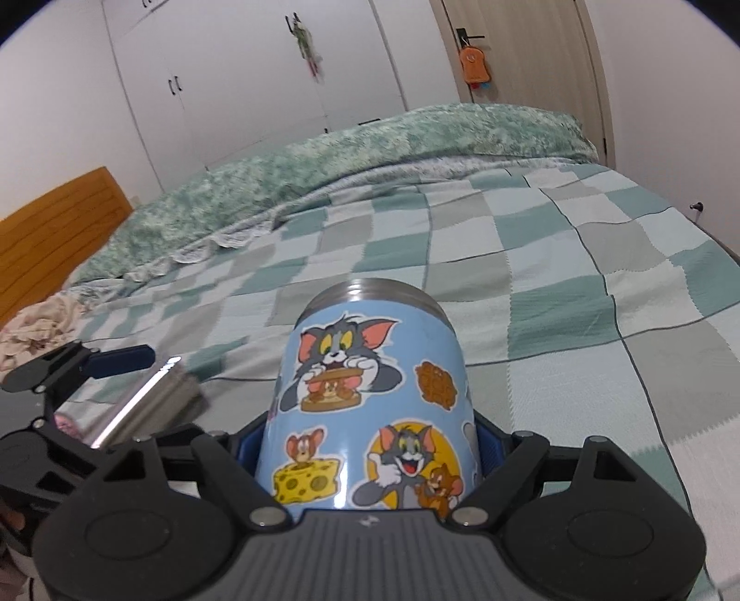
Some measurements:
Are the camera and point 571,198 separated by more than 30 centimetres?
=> Yes.
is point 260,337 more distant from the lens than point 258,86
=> No.
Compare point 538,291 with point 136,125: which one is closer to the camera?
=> point 538,291
